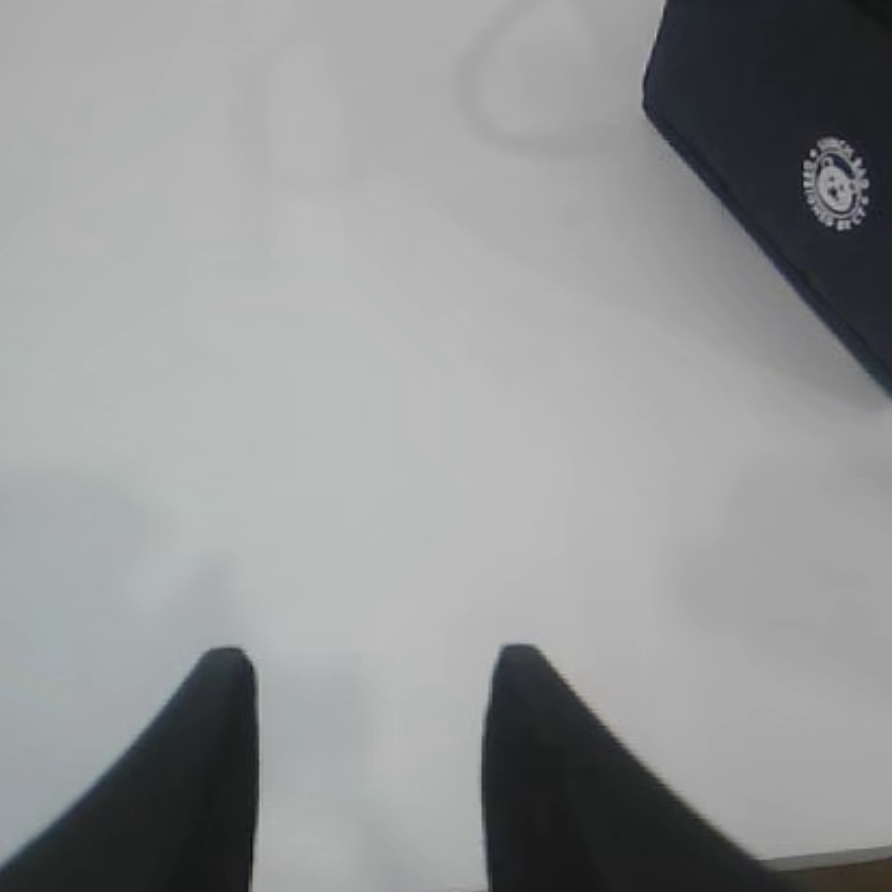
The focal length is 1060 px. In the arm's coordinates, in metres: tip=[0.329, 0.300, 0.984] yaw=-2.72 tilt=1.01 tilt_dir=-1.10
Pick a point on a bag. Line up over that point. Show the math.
Bag: pixel (867, 154)
Where the gripper would land: below the picture
Offset right in the picture ≈ 0.168 m
Offset up in the picture ≈ 0.264 m
Picture right, in the arm's axes = (cos(yaw), sin(yaw)) = (cos(-2.72), sin(-2.72)) = (-0.912, -0.409)
Picture up, in the arm's axes = (-sin(yaw), cos(yaw)) = (0.409, -0.912)
Move = offset right * picture right + offset up * picture up = 0.168 * (-0.912, -0.409) + 0.264 * (0.409, -0.912) = (-0.045, -0.309) m
Goal = tip + move = (0.329, 0.300) + (-0.045, -0.309) = (0.284, -0.009) m
Distance to move = sqrt((-0.045)^2 + (-0.309)^2) = 0.312 m
Lined up before moving (within 0.02 m)? 0.312 >= 0.02, so no
